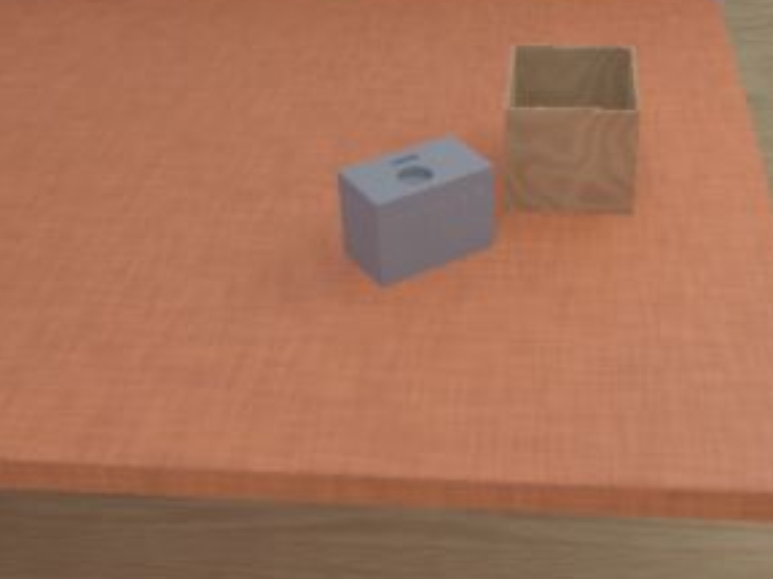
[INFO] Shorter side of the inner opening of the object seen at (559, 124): 109 mm
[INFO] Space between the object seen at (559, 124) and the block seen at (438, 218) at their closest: 39 mm
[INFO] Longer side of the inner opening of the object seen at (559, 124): 131 mm
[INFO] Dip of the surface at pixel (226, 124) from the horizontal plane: 0°
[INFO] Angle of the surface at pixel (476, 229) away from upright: 0°
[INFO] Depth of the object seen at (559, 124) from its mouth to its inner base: 100 mm
